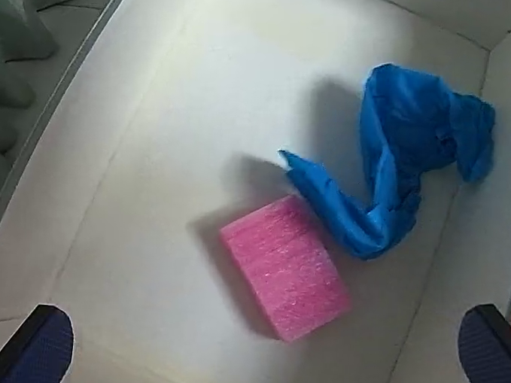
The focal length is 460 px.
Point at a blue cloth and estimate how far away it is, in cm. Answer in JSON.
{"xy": [416, 124], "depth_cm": 24.6}
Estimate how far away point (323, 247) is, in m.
0.23
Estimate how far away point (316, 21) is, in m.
0.28
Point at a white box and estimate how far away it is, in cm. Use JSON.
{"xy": [240, 43], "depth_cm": 27.6}
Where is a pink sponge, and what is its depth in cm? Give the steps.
Position in the image: (278, 250)
Edges: (258, 210), (317, 327)
Size in the image = sqrt((317 - 258)^2 + (327 - 210)^2) = 131 px
True size ≈ 6.7 cm
Distance = focal length * true size / size in the image = 460 * 6.7 / 131 = 23.5 cm
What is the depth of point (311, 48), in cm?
27.9
